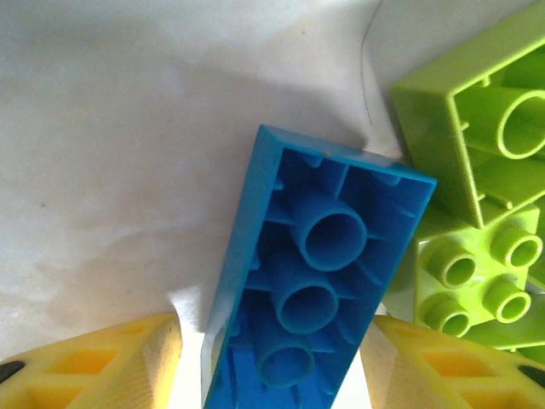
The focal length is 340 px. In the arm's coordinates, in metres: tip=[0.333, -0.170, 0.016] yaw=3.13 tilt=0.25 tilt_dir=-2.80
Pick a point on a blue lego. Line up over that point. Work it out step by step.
Blue lego: pixel (316, 281)
Going straight down, the gripper lands at: (269, 329)
Gap right in the image: about 0.006 m
Gap up in the image: about 0.027 m
Image right, in the arm's axes = (cos(yaw), sin(yaw)) = (cos(3.13), sin(3.13)) = (-1.000, 0.012)
Image up, in the arm's axes = (-sin(yaw), cos(yaw)) = (-0.012, -1.000)
Move = gap right * image right + gap up * image up = 0.006 * (-1.000, 0.012) + 0.027 * (-0.012, -1.000) = (-0.006, -0.027) m
Goal = tip + move = (0.333, -0.170) + (-0.006, -0.027) = (0.327, -0.197) m
Distance to move = sqrt((-0.006)^2 + (-0.027)^2) = 0.028 m
Lined up to begin with (within 0.02 m)? 0.028 >= 0.02, so no
